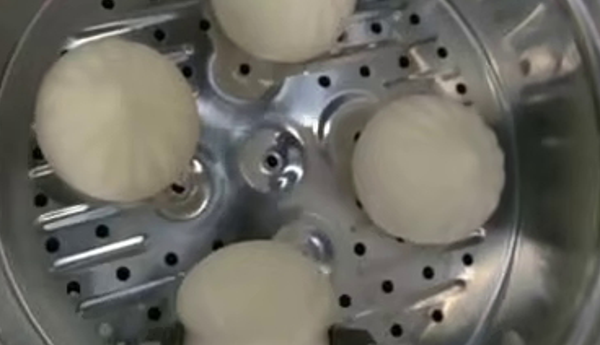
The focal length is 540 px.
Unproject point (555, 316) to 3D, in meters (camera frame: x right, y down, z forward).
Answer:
(0.108, 0.062, 0.240)

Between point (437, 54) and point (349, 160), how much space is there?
80 mm

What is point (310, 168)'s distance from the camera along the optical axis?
0.286 metres

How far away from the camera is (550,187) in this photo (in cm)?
27.8

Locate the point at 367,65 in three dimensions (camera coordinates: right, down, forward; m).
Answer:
(0.036, -0.058, 0.304)

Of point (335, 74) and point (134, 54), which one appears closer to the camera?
point (134, 54)

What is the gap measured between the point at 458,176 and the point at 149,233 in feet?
0.487

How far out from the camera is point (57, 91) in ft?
0.716

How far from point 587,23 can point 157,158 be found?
194 millimetres

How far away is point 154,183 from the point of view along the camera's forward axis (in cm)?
23.6

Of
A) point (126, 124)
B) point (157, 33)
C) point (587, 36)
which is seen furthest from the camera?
point (157, 33)

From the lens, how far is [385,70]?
306mm

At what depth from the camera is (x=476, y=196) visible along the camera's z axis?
0.259 meters

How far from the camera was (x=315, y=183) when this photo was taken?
28.5cm

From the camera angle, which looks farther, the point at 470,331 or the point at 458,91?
the point at 458,91

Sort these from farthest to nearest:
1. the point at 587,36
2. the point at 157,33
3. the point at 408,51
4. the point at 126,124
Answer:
the point at 408,51, the point at 157,33, the point at 587,36, the point at 126,124

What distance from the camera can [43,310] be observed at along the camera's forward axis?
23.3 centimetres

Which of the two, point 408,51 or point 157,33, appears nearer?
point 157,33

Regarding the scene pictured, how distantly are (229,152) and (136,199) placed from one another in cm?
5.8

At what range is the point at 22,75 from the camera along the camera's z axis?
246mm

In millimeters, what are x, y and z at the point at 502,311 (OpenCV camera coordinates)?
(101, 71, 280)

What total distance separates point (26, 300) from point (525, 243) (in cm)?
24.8
